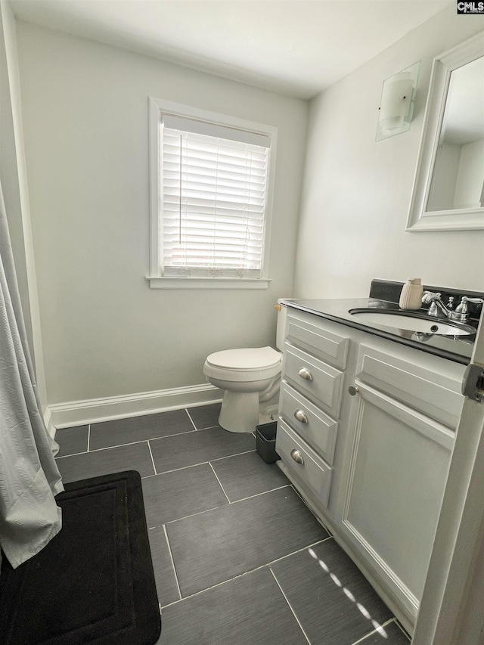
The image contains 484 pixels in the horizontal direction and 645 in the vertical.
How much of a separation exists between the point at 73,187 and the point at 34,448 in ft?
4.59

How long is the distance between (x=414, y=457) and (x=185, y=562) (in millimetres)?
934

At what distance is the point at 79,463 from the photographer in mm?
1688

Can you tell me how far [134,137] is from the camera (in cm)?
186

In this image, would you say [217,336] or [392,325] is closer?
[392,325]

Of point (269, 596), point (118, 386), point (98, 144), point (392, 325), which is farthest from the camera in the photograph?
point (118, 386)

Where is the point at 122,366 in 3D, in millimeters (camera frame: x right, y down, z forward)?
(-816, 299, 2125)

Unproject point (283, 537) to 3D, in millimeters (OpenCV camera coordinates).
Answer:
(176, 901, 1311)

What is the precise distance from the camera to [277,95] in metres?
2.14

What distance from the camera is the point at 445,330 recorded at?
1.25 m

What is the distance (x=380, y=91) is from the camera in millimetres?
1687

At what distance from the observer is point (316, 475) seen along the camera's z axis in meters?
1.33

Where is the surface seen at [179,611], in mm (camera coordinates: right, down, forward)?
(-206, 955, 1032)

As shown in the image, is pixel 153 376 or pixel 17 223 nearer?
pixel 17 223

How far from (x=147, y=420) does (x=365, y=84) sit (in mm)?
2459

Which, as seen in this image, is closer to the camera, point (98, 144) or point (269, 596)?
point (269, 596)

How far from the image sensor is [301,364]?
1421 millimetres

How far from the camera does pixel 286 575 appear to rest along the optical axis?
116 centimetres

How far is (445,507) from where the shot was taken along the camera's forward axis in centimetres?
57

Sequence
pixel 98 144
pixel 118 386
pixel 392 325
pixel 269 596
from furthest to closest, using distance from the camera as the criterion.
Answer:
1. pixel 118 386
2. pixel 98 144
3. pixel 392 325
4. pixel 269 596

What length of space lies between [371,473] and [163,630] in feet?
2.70

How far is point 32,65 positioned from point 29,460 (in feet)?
6.32

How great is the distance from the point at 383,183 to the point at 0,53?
6.16 feet
